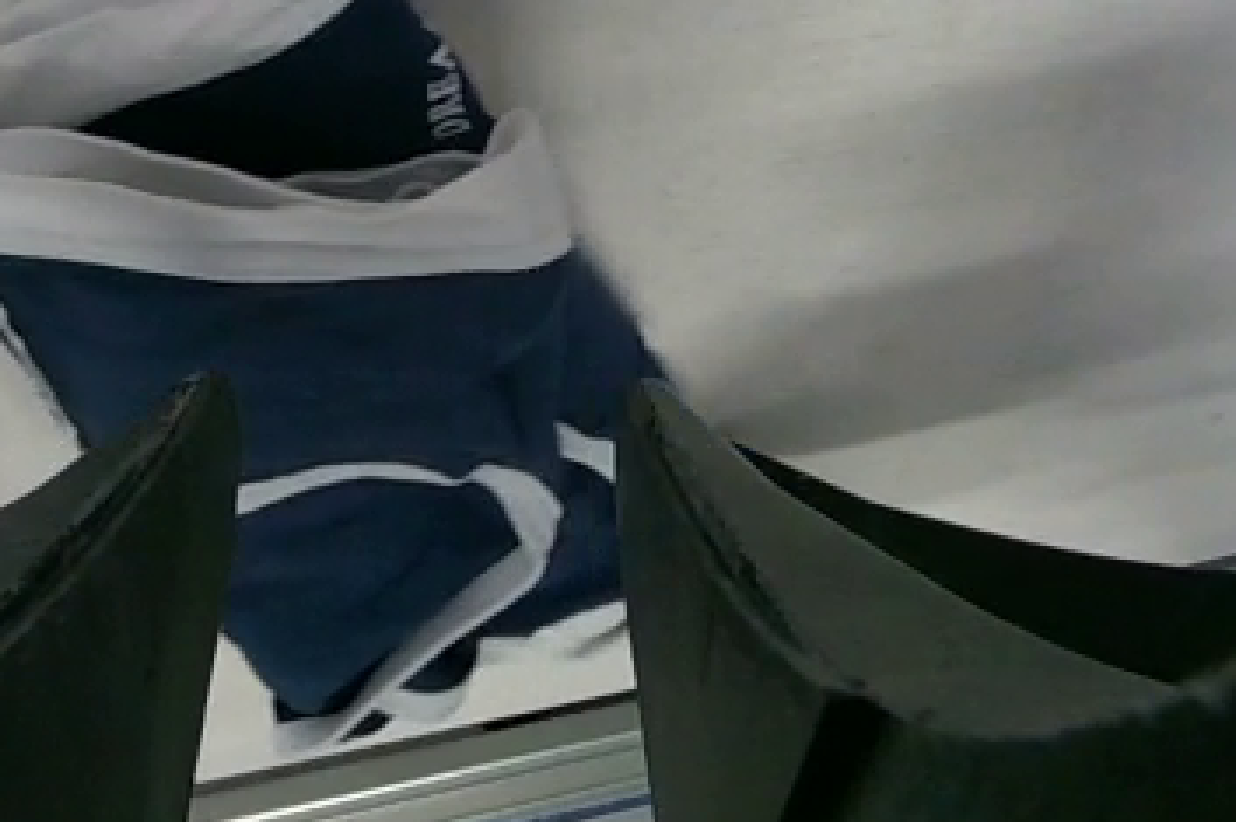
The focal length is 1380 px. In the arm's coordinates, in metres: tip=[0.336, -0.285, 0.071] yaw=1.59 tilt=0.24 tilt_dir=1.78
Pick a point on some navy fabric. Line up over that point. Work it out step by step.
Navy fabric: at (432, 372)
Going straight down, the gripper lands at: (394, 255)
Offset right in the image: about 0.005 m
Offset up in the image: about -0.038 m
Image right, in the arm's axes = (cos(yaw), sin(yaw)) = (cos(1.59), sin(1.59)) = (-0.019, 1.000)
Image up, in the arm's axes = (-sin(yaw), cos(yaw)) = (-1.000, -0.019)
Move = offset right * image right + offset up * image up = 0.005 * (-0.019, 1.000) + (-0.038) * (-1.000, -0.019) = (0.038, 0.006) m
Target = tip + move = (0.336, -0.285) + (0.038, 0.006) = (0.374, -0.279) m
Length of the move = sqrt(0.038^2 + 0.006^2) = 0.038 m
Lined up before the move (within 0.02 m)? 0.038 >= 0.02, so no
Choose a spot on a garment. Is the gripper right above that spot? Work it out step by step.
Garment: at (176, 127)
Going straight down, the gripper lands at: (394, 255)
Offset right in the image: about -0.023 m
Offset up in the image: about 0.004 m
Image right, in the arm's axes = (cos(yaw), sin(yaw)) = (cos(1.59), sin(1.59)) = (-0.019, 1.000)
Image up, in the arm's axes = (-sin(yaw), cos(yaw)) = (-1.000, -0.019)
Move = offset right * image right + offset up * image up = -0.023 * (-0.019, 1.000) + 0.004 * (-1.000, -0.019) = (-0.004, -0.023) m
Target = tip + move = (0.336, -0.285) + (-0.004, -0.023) = (0.332, -0.308) m
Length of the move = sqrt((-0.004)^2 + (-0.023)^2) = 0.023 m
Lined up (within 0.02 m)? 0.023 >= 0.02, so no
